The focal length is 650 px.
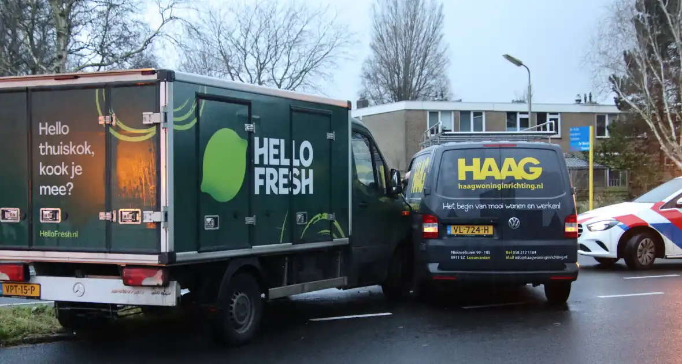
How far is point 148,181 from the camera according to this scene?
565 cm

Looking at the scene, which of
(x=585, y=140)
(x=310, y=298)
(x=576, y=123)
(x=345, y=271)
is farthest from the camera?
(x=576, y=123)

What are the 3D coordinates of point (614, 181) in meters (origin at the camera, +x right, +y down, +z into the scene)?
(18.43, -0.06, 43.94)

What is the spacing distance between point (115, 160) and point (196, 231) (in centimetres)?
96

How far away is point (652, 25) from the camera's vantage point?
30.3 meters

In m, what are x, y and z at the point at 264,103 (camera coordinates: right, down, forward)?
(-0.79, -0.81, 6.74)

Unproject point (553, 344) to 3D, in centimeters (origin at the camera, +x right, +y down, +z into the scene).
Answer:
(212, 161, 646)

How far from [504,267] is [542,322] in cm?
76

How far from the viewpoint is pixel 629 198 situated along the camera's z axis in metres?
33.4

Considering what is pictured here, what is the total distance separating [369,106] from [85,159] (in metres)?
48.8

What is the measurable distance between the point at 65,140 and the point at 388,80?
48459 millimetres

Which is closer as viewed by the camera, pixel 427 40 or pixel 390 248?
pixel 390 248

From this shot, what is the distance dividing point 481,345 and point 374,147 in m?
3.30

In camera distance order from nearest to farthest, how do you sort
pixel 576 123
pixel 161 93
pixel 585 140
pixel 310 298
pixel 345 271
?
pixel 161 93
pixel 345 271
pixel 310 298
pixel 585 140
pixel 576 123

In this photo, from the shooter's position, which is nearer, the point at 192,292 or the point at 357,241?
the point at 192,292

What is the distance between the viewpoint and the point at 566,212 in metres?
7.84

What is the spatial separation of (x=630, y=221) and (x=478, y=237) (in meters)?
5.09

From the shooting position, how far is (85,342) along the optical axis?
21.9 ft

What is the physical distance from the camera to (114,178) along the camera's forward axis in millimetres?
5832

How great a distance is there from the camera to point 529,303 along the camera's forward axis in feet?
28.7

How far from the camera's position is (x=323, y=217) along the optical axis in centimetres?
757

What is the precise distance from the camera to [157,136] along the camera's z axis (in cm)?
562

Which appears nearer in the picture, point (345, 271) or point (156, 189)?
point (156, 189)
